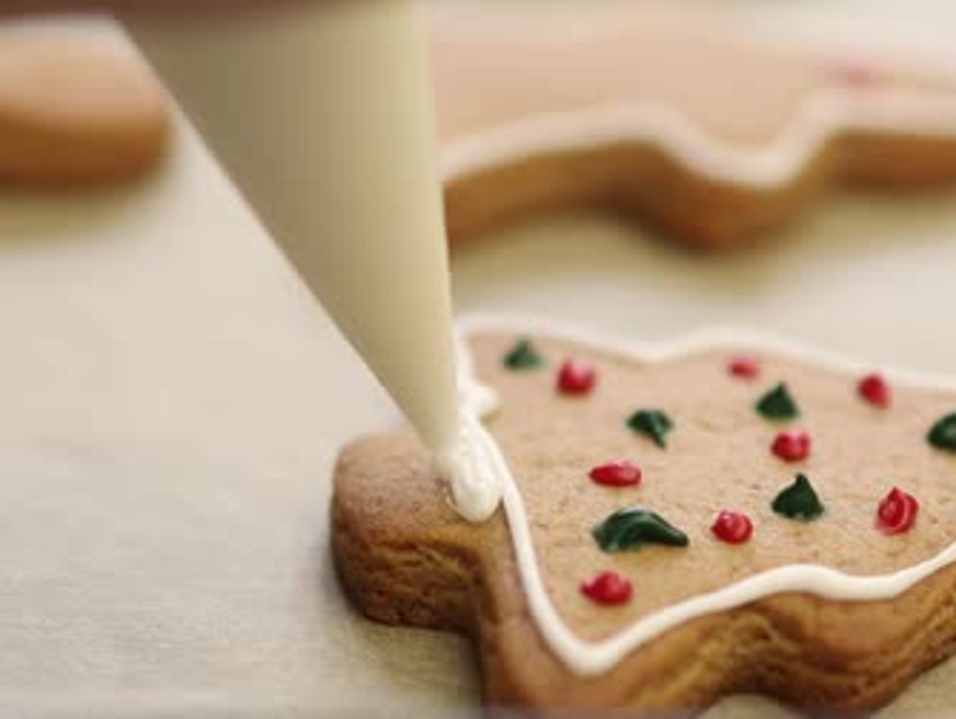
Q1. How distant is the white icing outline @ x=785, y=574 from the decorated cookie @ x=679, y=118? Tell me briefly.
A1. I get 108 mm.

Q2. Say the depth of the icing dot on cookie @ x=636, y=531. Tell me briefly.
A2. Estimated at 319 mm.

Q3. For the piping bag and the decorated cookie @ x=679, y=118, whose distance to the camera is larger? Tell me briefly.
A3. Looks like the decorated cookie.

